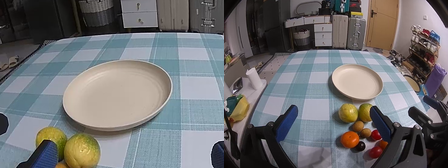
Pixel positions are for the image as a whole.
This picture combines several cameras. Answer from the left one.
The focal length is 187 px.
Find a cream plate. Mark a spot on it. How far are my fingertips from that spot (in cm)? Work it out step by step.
Where the fingertips would meet: at (136, 143), depth: about 12.9 cm
Cream plate: at (117, 92), depth: about 36.1 cm
Ahead = object depth - fingertip depth = 36.1 - 12.9 = 23.2 cm
Right of the fingertips: about -3.5 cm
Down from the fingertips: about -3.4 cm
Distance = sqrt(ahead^2 + right^2 + down^2) = sqrt(23.2^2 + (-3.5)^2 + (-3.4)^2) = 23.7 cm
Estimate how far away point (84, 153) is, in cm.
21.2
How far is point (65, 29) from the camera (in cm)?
224.6
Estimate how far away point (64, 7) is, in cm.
213.6
